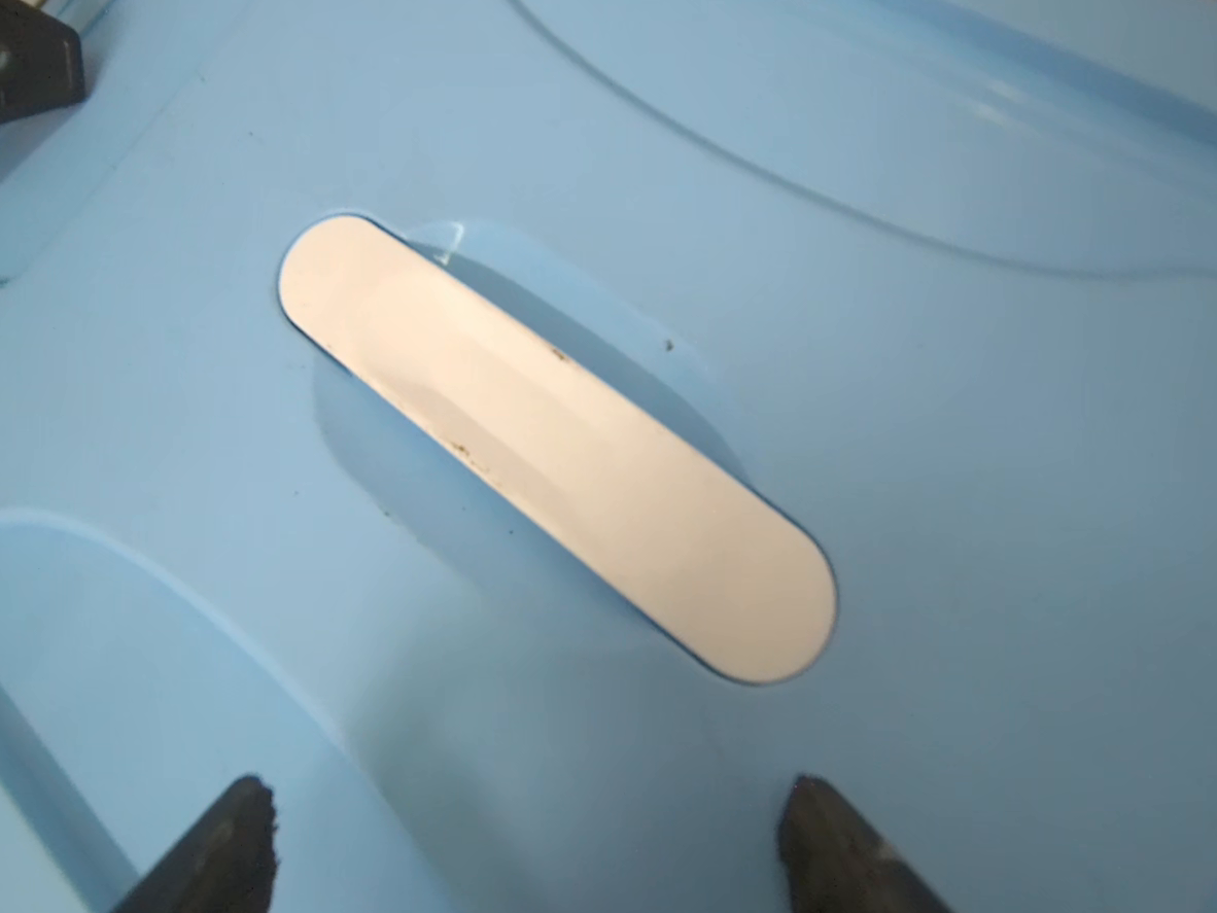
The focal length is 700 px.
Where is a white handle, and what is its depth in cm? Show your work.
Position in the image: (550, 442)
Edges: (304, 233), (821, 652)
Size in the image = sqrt((821 - 304)**2 + (652 - 233)**2) = 665 px
Real size ~ 11.1 cm
Distance = focal length * real size / size in the image = 700 * 11.1 / 665 = 11.7 cm
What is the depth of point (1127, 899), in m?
0.084
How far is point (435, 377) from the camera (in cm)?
12.0
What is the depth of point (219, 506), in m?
0.126
